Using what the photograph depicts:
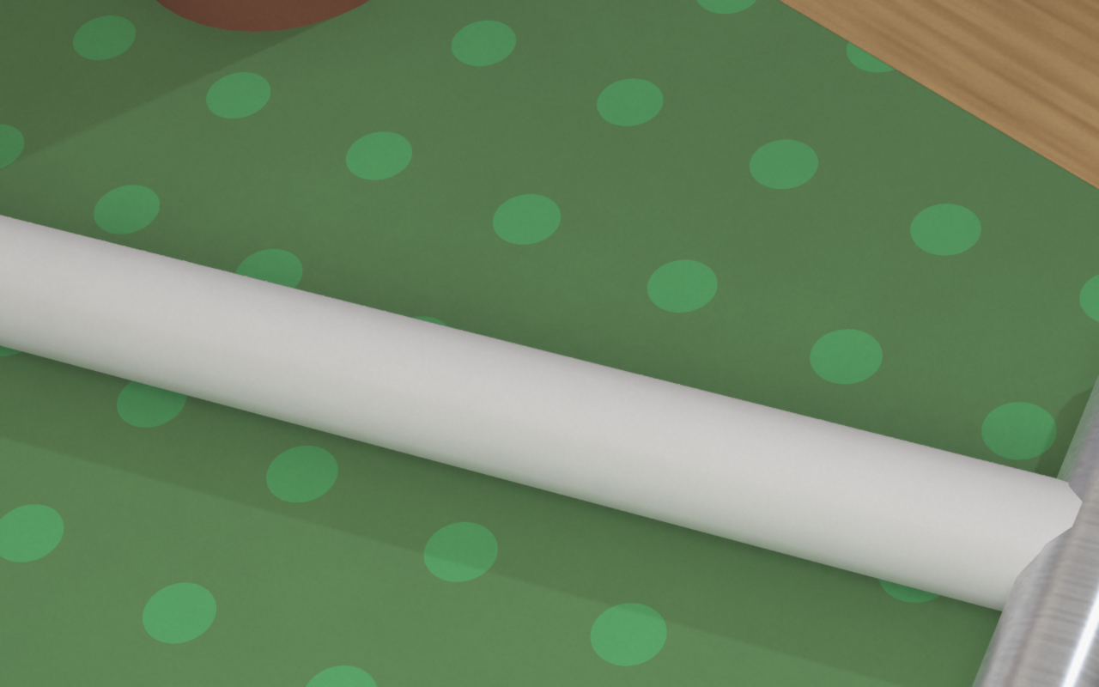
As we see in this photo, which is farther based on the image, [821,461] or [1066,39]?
[1066,39]

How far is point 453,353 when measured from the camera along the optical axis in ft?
1.952

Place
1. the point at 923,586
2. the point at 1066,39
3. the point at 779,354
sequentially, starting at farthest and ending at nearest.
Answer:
the point at 1066,39, the point at 779,354, the point at 923,586

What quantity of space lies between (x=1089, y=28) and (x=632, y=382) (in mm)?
143

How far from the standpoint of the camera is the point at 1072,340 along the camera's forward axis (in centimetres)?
61.3

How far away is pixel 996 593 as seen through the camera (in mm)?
560

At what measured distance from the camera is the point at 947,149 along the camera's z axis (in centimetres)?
64.9

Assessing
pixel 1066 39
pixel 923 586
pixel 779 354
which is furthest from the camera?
pixel 1066 39

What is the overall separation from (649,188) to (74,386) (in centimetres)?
12.0

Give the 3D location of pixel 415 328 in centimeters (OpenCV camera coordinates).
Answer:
(-2.5, -0.3, 60.1)

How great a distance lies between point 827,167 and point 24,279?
0.522 ft

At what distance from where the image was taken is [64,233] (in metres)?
0.630

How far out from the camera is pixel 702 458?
0.575 m

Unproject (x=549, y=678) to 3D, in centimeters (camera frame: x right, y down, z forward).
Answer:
(0.0, 5.9, 57.6)

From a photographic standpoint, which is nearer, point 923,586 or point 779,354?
point 923,586

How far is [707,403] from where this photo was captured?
0.581 metres

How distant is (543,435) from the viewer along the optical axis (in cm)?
58.5

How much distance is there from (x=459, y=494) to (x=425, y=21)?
129mm

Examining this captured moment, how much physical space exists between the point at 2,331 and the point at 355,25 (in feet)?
0.369

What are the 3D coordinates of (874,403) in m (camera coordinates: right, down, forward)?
(0.060, 0.011, 0.609)

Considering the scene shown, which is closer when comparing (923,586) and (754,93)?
(923,586)

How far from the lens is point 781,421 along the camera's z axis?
1.891ft

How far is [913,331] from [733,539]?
0.064 metres
